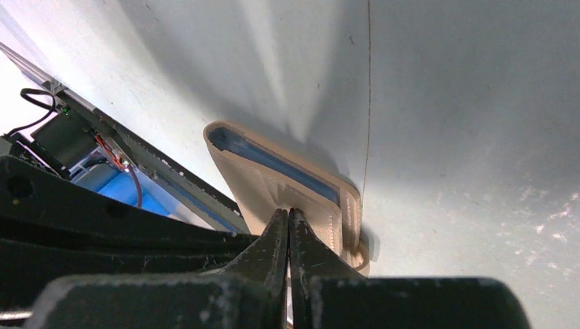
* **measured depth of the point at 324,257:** 8.8 cm
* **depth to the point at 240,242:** 15.3 cm
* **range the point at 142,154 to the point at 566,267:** 38.5 cm
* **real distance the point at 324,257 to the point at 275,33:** 6.1 cm
